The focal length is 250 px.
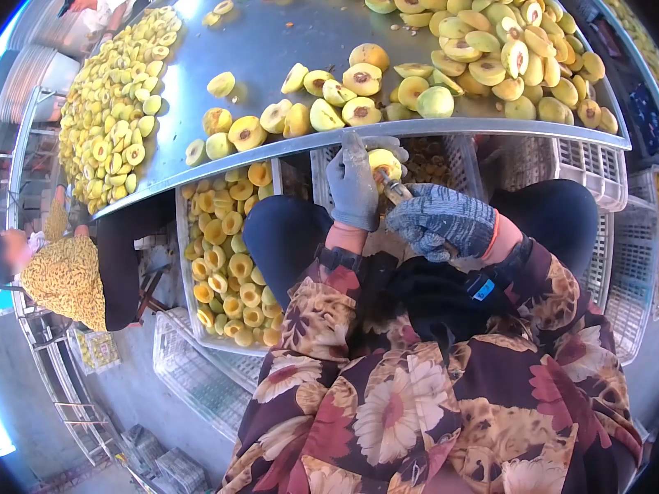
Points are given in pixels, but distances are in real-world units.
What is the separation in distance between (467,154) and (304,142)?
1.142ft

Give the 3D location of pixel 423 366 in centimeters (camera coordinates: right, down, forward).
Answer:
(8.9, 11.2, 20.8)

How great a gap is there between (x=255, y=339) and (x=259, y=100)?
589mm

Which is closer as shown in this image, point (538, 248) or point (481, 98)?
point (538, 248)

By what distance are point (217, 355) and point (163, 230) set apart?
649mm

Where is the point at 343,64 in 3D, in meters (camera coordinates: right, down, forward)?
(0.028, -0.338, 0.380)

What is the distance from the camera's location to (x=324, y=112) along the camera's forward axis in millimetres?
335

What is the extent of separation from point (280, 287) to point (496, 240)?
0.298m

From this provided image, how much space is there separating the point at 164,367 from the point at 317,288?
956 mm

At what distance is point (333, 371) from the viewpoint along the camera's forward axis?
28.7 centimetres

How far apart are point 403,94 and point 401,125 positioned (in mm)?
69

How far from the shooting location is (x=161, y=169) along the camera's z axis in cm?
52.1

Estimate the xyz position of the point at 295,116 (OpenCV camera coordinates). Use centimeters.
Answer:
(-5.1, -20.1, 35.0)

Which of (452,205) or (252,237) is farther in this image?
(252,237)

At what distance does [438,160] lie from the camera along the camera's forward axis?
2.075 feet

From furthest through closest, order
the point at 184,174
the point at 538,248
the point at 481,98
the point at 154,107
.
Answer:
the point at 154,107
the point at 184,174
the point at 481,98
the point at 538,248

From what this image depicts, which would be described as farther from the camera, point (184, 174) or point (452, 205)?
point (184, 174)

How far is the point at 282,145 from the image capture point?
36.9 cm

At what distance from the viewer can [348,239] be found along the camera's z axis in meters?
0.304

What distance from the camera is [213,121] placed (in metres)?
0.398

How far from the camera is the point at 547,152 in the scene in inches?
13.88

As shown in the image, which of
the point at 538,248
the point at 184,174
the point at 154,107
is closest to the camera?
the point at 538,248

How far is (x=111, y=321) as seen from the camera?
0.668 meters
